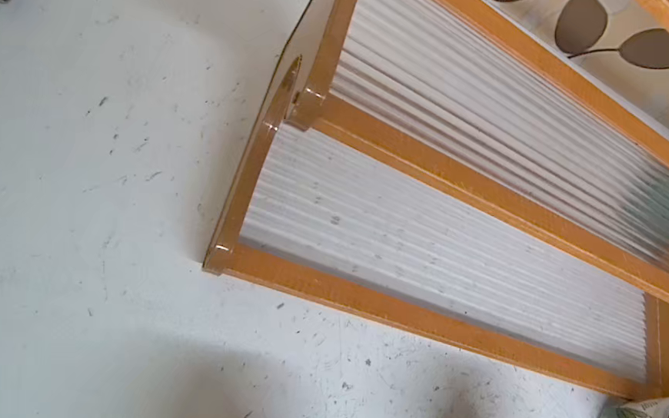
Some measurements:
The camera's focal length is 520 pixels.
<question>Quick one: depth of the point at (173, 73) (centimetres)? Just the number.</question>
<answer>42.7</answer>
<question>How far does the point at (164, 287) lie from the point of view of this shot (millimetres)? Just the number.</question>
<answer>380</answer>
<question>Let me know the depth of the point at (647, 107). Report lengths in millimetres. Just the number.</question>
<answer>703</answer>
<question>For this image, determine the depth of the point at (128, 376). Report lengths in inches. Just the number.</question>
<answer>14.1</answer>
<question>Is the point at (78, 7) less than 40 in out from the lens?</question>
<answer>yes</answer>
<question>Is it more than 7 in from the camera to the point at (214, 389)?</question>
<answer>yes</answer>
